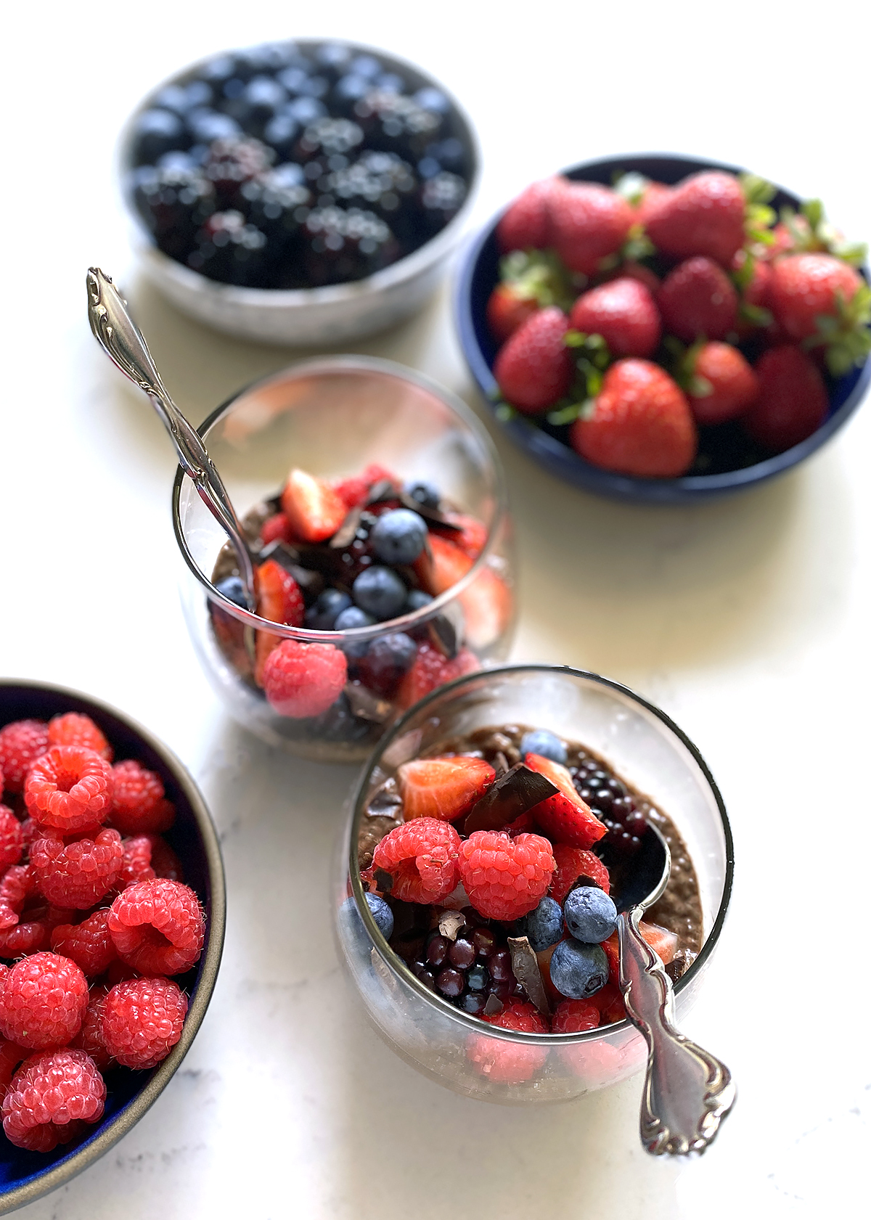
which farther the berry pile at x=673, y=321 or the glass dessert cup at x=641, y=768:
the berry pile
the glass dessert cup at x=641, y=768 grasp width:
10 centimetres
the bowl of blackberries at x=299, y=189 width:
12 centimetres
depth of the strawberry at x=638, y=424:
47 centimetres
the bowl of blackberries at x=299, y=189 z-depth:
52 centimetres
